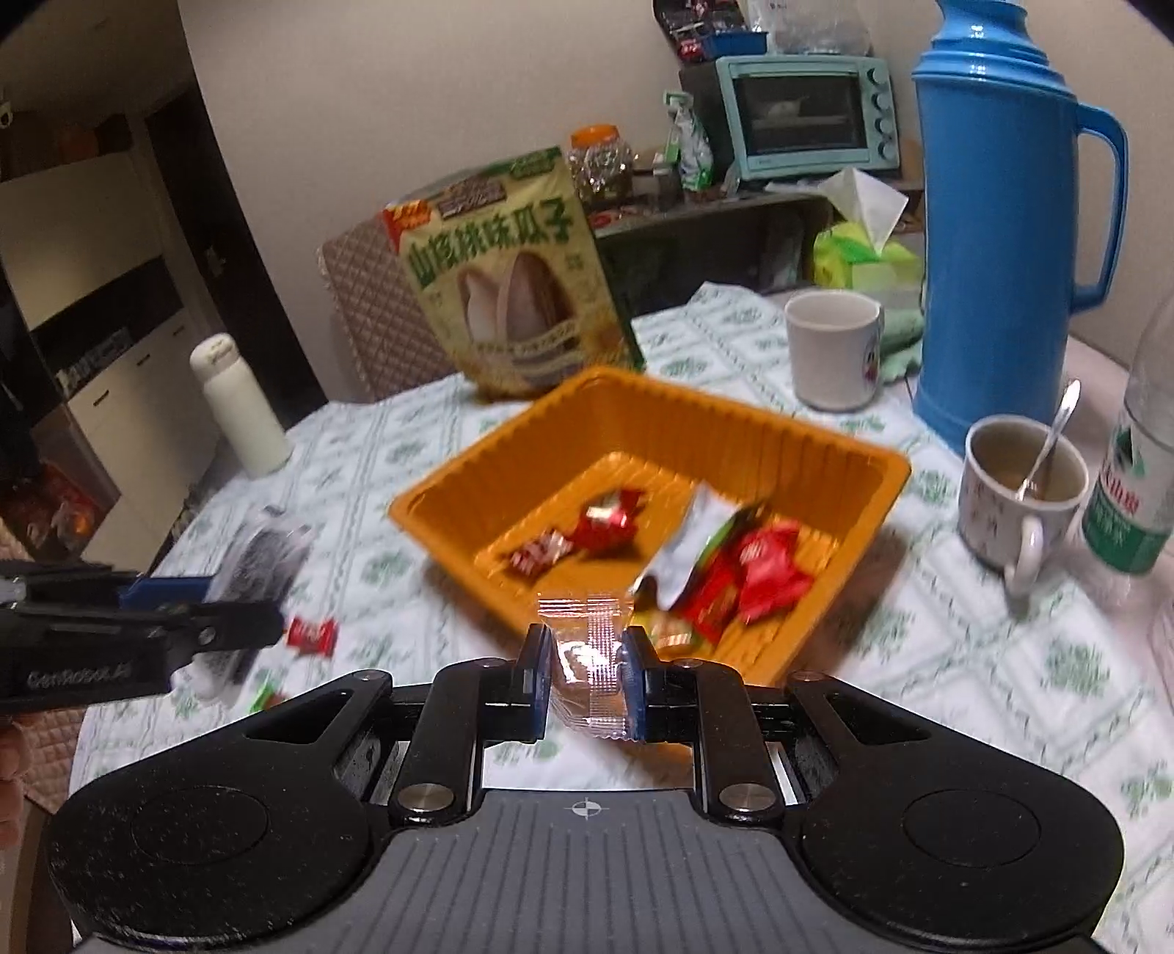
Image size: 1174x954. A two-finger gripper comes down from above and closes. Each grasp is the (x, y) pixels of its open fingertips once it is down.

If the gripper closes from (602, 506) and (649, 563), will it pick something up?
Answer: Yes

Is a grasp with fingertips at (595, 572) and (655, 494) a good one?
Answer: Yes

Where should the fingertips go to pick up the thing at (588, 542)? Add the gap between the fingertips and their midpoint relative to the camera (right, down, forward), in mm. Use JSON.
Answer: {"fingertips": [[541, 526], [650, 555]], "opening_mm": 90, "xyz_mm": [5, 22, 377]}

